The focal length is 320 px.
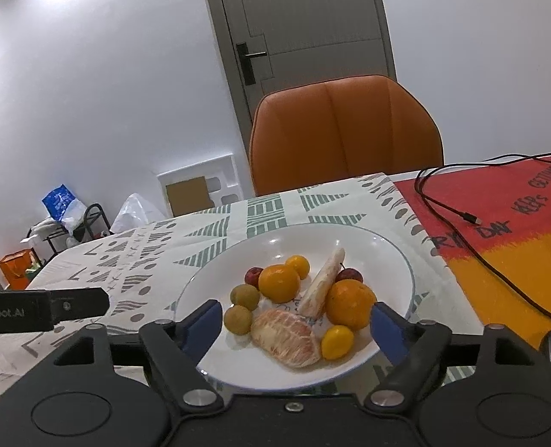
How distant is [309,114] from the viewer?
746mm

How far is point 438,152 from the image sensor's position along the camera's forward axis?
0.70 m

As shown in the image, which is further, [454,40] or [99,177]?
[99,177]

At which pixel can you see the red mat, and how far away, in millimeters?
(512,221), 322 millimeters

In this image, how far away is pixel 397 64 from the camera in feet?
4.74

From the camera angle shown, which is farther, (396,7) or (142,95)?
(142,95)

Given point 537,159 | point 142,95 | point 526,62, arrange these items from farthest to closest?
point 142,95
point 526,62
point 537,159

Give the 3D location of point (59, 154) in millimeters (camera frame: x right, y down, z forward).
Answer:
(-1399, -449, 1682)

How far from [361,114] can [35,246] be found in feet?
7.36

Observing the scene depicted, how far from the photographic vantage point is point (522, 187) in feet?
1.25

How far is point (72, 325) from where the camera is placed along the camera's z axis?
331mm

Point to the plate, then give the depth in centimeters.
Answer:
(388,255), 27.4 centimeters

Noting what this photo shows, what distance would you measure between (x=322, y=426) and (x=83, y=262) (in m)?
0.58

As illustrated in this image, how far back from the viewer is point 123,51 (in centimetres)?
144.1

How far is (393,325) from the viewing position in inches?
3.98

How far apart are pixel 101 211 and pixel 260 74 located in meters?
1.27

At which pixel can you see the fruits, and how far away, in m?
[279, 284], 0.281 m

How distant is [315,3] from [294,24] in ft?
0.55

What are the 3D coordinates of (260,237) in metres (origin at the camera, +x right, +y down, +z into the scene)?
(-0.016, 0.015, 0.351)

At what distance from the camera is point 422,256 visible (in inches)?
11.15
